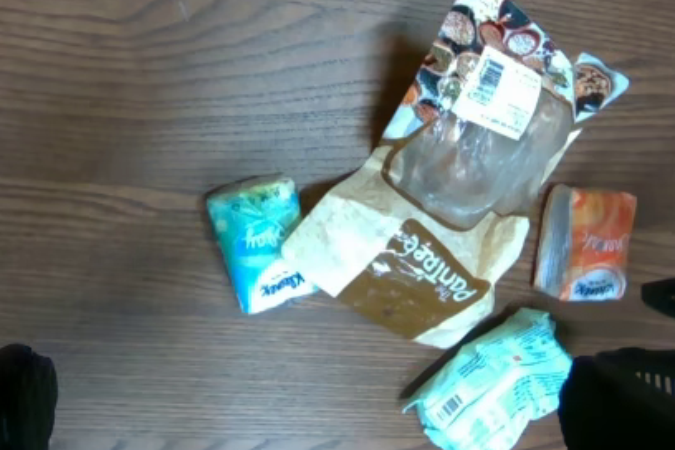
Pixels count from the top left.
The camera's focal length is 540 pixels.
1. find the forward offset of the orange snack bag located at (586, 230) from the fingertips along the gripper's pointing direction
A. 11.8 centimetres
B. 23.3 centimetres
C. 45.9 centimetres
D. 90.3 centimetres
B
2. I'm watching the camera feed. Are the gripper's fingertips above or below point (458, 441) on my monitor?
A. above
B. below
A
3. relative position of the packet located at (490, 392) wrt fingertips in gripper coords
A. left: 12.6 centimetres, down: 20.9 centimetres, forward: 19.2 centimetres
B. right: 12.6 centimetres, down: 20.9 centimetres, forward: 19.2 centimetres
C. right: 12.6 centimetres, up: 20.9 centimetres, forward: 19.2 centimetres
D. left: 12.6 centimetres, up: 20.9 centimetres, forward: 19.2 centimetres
B
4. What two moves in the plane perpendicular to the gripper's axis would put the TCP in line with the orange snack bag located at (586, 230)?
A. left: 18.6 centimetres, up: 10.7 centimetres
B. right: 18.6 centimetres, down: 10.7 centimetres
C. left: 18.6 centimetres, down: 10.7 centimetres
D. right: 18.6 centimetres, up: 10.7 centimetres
B
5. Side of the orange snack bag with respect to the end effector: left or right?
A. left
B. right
B
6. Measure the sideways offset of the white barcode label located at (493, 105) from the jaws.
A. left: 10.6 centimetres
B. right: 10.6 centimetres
B
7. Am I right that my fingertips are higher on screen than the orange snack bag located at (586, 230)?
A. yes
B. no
B
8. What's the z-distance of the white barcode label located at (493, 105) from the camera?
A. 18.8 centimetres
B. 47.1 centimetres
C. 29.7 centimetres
C
